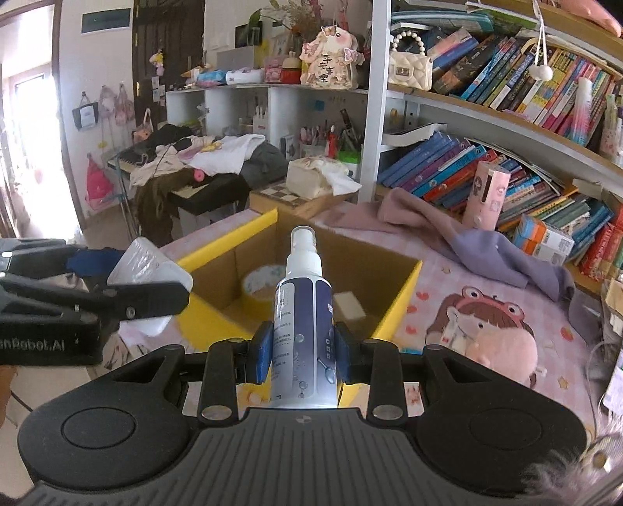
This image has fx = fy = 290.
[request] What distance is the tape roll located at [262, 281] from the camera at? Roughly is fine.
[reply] Roughly 43cm
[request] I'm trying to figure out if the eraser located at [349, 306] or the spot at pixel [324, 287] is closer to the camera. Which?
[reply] The spot at pixel [324, 287]
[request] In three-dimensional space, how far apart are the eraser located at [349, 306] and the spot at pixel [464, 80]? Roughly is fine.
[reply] Roughly 58cm
